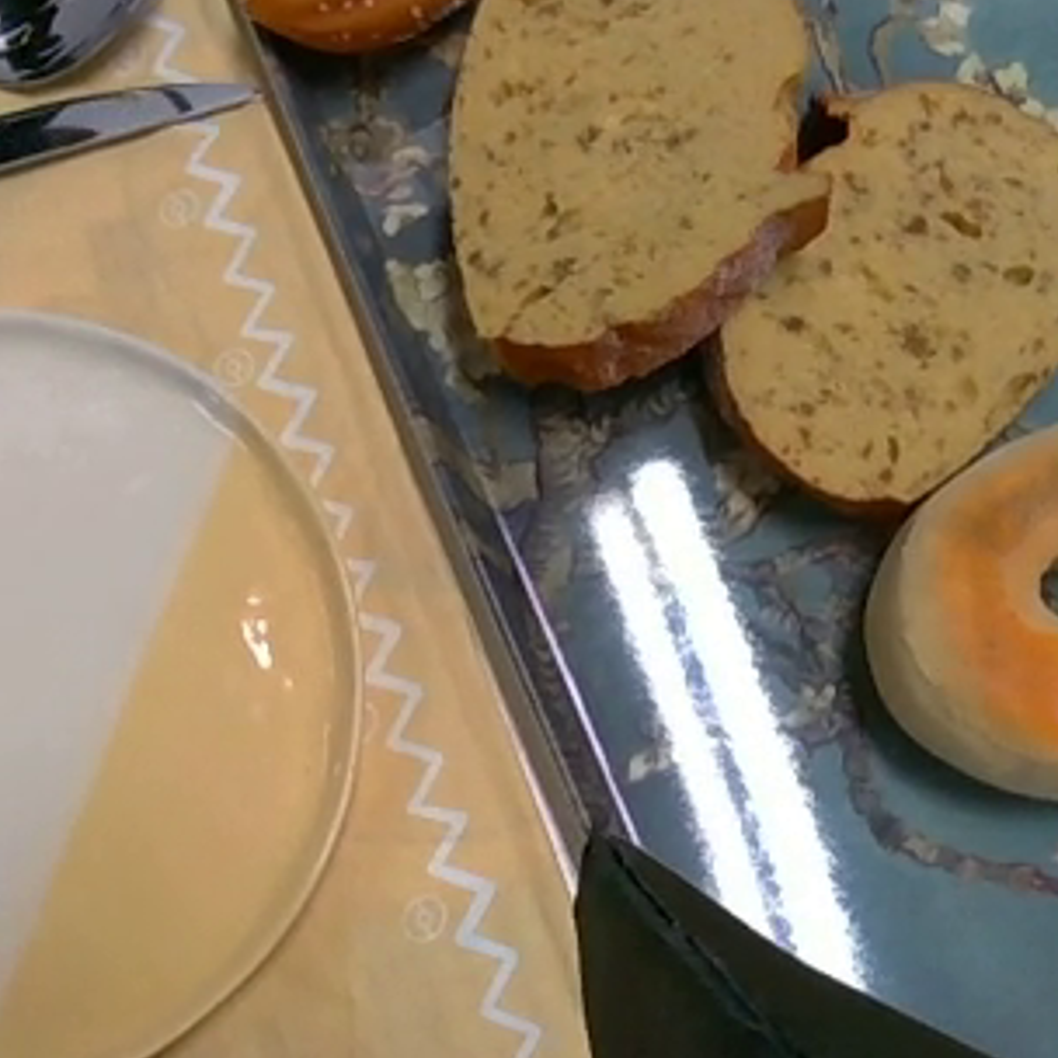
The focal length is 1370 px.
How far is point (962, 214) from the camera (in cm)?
32.6
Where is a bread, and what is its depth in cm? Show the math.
Location: (628, 189)
Endpoints: (450, 189), (791, 140)
Size in pixels = sqrt((791 - 450)^2 + (189 - 140)^2) = 345 px
Physical size: about 8.2 cm
Depth = focal length * physical size / size in pixels = 1370 * 8.2 / 345 = 32.6 cm
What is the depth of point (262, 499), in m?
0.352
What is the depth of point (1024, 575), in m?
0.294
